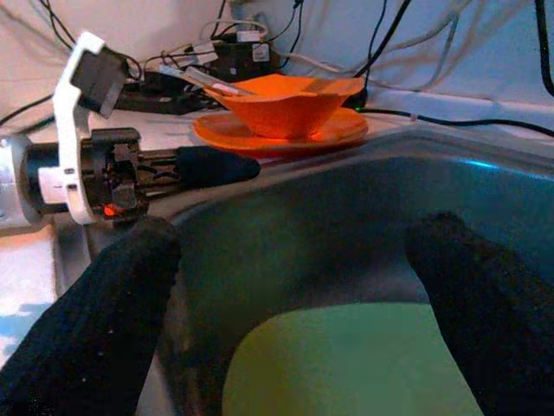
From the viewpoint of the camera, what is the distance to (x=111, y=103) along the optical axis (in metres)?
0.233

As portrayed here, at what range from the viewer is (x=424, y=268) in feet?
0.302

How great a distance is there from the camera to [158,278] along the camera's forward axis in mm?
83

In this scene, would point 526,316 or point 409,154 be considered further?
point 409,154

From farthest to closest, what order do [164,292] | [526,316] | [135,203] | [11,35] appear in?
1. [11,35]
2. [135,203]
3. [164,292]
4. [526,316]

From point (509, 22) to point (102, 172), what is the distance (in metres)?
0.453

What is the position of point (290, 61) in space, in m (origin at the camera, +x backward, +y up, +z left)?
(-0.755, 0.303, -0.028)

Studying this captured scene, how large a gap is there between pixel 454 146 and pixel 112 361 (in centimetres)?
42.4

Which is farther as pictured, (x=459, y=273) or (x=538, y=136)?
(x=538, y=136)

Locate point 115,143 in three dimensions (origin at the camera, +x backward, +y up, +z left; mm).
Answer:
(-225, 38, 106)

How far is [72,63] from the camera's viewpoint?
8.32 inches

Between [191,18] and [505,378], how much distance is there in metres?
0.969

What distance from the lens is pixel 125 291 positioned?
0.223ft

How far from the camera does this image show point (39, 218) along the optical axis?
23.4cm

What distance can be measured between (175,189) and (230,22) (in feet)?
2.503

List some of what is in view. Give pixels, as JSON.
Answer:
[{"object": "plate", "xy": [363, 365]}]

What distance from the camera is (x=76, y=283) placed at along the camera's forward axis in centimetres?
6.9

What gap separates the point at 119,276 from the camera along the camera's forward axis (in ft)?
0.229
